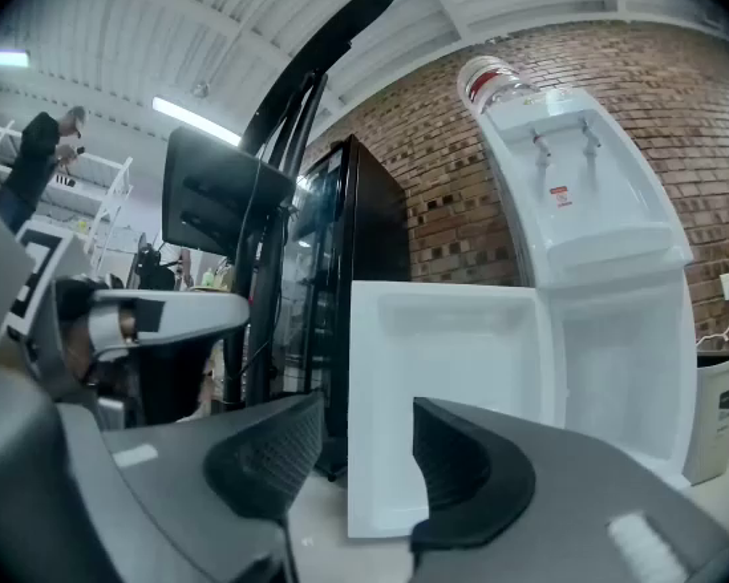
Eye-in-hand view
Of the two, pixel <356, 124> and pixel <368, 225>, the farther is pixel <356, 124>.
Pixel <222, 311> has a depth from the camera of 4.7 in.
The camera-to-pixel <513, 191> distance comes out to 11.3 in.
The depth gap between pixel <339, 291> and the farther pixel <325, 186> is 6.3 in.
